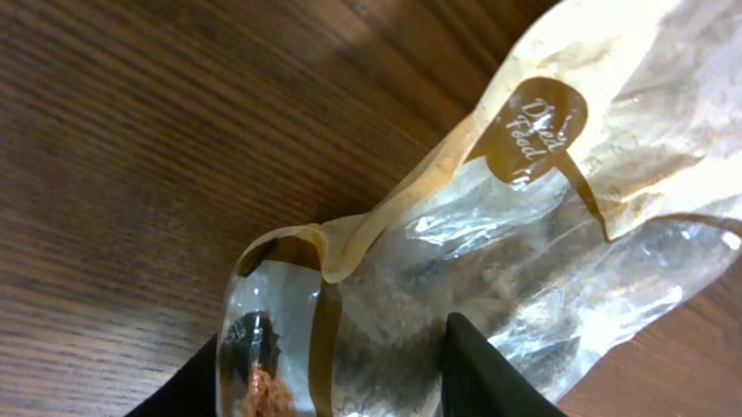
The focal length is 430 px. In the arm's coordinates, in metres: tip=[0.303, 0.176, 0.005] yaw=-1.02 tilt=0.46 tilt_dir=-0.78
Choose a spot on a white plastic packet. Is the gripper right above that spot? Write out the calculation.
White plastic packet: pixel (579, 208)
Spot straight below the gripper: (346, 336)
Offset right in the image ≈ 0.080 m
Offset up in the image ≈ 0.015 m
Image right, in the arm's axes = (cos(yaw), sin(yaw)) = (cos(-1.02), sin(-1.02)) = (0.523, -0.852)
Image up, in the arm's axes = (-sin(yaw), cos(yaw)) = (0.852, 0.523)
Move = offset right · image right + offset up · image up = 0.080 · (0.523, -0.852) + 0.015 · (0.852, 0.523) = (0.055, -0.060) m
Goal = tip + move = (0.303, 0.176) + (0.055, -0.060) = (0.358, 0.116) m
Length of the move = √(0.055² + (-0.060)²) = 0.081 m
Lined up (within 0.02 m)? 0.081 ≥ 0.02, so no
